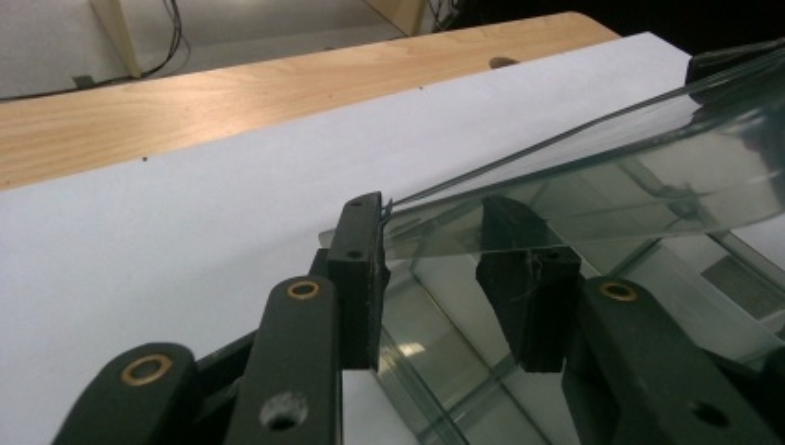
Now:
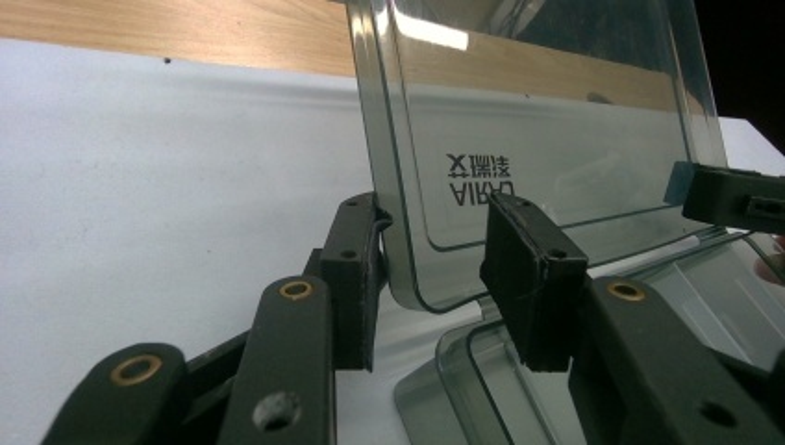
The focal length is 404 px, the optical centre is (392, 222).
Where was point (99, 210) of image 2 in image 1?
[133, 264]
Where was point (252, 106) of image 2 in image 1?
[208, 170]
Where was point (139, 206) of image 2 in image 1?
[155, 255]
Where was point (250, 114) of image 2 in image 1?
[208, 176]
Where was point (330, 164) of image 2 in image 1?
[271, 192]
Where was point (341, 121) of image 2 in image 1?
[273, 159]
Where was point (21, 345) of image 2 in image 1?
[117, 343]
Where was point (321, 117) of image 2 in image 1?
[258, 162]
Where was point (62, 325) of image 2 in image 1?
[134, 329]
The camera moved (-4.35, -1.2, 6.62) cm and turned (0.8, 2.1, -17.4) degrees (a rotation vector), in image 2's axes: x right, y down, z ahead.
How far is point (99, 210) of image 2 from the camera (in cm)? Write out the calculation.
Same point in image 1: (133, 264)
Lens distortion: small
With the camera's turn undone = (133, 264) rotated by (-0.8, -2.1, 17.4) degrees = (110, 187)
Disparity in y = 187 - 210 = -23 px
Pixels from centre = 187 - 222 = -35 px
Depth = (focal length * move down - pixels from centre * move ahead) / disparity = (404 * (-1.2) - (-35) * 6.62) / (-23) = (-484.8 - (-231.7)) / (-23) = -253.1 / (-23) = 11.0 cm
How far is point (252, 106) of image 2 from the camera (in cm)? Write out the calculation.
Same point in image 1: (208, 170)
Lens distortion: small
With the camera's turn undone = (208, 170) rotated by (-0.8, -2.1, 17.4) degrees = (214, 119)
Disparity in x = 214 - 252 = -38 px
Pixels from centre = 214 - 392 = -178 px
Depth = (focal length * move right - pixels from centre * move ahead) / disparity = (404 * (-4.35) - (-178) * 6.62) / (-38) = (-1757.4 - (-1178.36)) / (-38) = -579.04 / (-38) = 15.2 cm
